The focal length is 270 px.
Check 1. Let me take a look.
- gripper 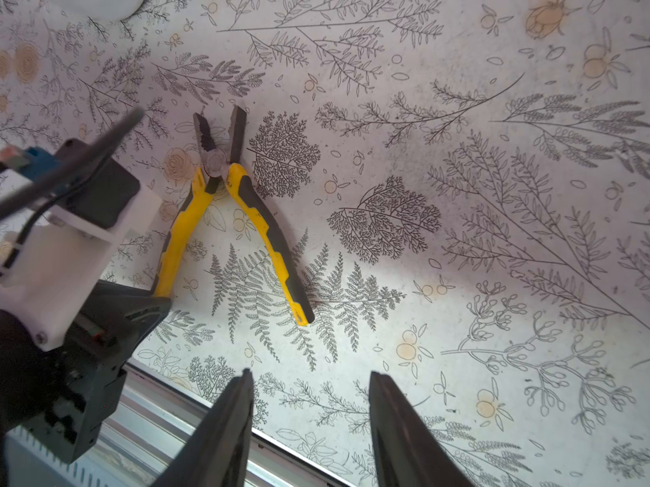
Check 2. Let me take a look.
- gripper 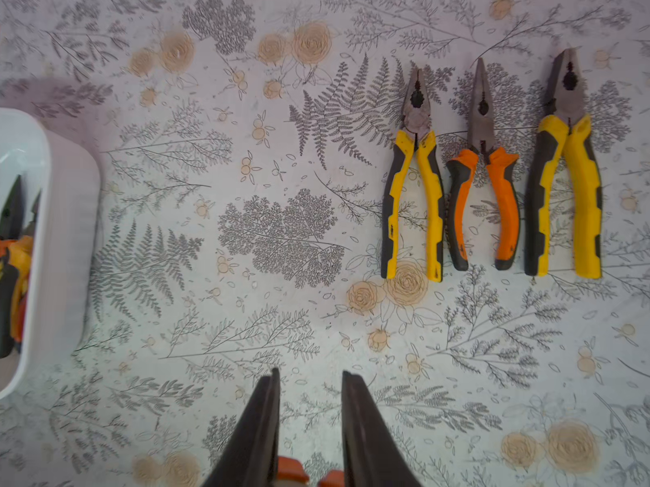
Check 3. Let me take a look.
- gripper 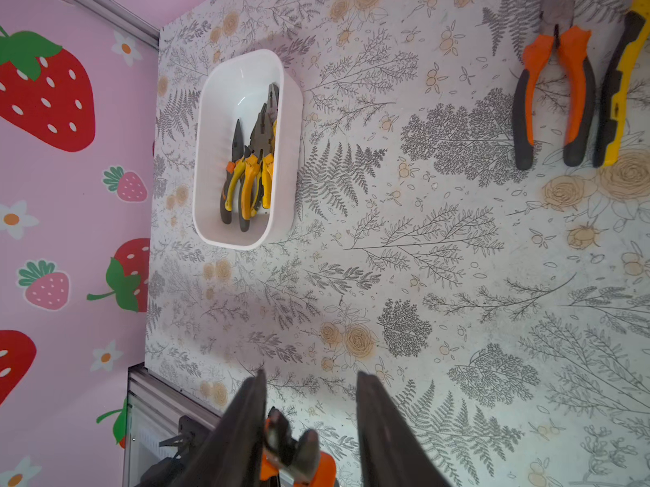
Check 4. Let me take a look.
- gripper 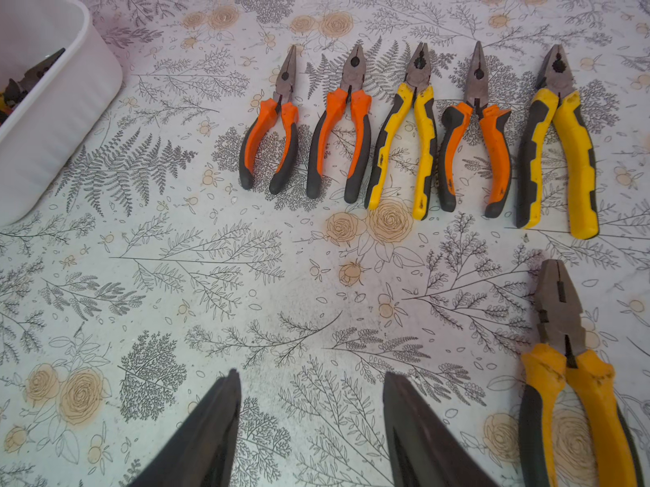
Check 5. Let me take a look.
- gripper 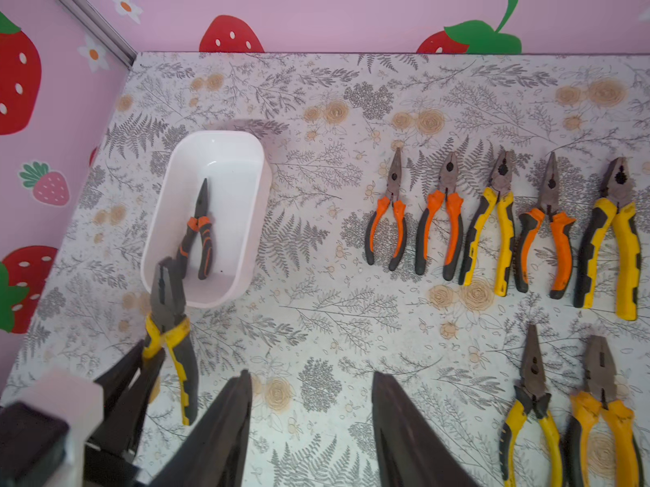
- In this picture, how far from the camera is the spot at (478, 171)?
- Approximately 39.5 cm.
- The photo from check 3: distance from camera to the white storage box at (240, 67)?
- It's 39.3 cm away.
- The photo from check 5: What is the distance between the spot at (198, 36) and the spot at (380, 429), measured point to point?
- Just about 66.8 cm.
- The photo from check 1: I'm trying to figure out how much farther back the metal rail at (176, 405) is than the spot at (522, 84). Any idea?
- That's about 6.9 cm.
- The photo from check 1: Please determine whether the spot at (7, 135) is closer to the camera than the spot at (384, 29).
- no
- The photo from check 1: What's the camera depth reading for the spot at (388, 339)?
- 20.1 cm or so.
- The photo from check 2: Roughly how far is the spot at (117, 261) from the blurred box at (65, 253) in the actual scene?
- approx 4.9 cm
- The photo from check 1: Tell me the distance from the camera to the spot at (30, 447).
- 28.1 cm, roughly.
